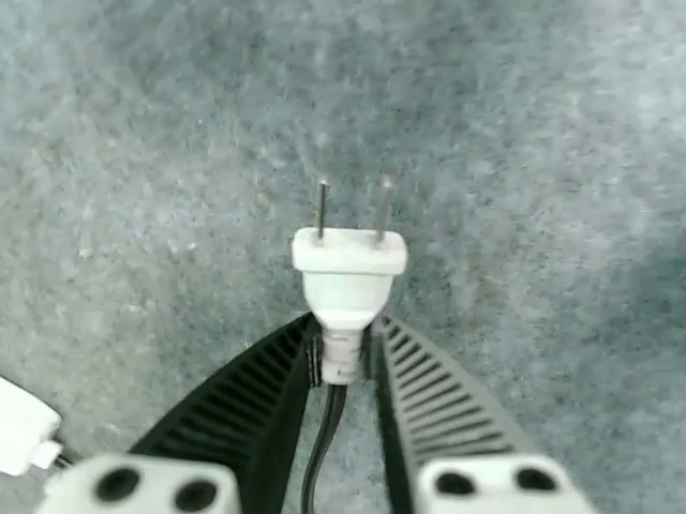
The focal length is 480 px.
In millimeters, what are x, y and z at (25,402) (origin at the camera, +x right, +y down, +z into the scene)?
(-135, 61, 206)

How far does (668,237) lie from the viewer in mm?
157

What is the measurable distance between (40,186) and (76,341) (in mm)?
63

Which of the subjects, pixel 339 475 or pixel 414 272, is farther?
pixel 339 475

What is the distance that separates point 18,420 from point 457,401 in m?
0.19

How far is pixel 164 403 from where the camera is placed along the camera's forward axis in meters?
0.20

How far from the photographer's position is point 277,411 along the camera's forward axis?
3.71 inches

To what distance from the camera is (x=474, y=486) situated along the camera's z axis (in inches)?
2.89

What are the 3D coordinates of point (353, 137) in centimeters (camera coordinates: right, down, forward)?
(0.3, -3.9, 15.6)

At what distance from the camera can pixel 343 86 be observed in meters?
0.15

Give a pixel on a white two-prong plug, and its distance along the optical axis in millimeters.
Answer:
(349, 269), 114 millimeters

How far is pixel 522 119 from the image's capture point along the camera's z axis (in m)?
0.15

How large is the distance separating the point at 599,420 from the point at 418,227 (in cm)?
10.4

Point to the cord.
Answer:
(316, 457)

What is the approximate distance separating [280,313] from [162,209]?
56 millimetres

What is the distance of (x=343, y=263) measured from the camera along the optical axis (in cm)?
11.4

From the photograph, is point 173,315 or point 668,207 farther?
point 173,315

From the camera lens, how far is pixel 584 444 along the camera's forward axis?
19.0 cm

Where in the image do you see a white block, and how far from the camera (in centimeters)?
(18, 437), 20.2 centimeters

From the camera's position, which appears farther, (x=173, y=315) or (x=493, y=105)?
(x=173, y=315)
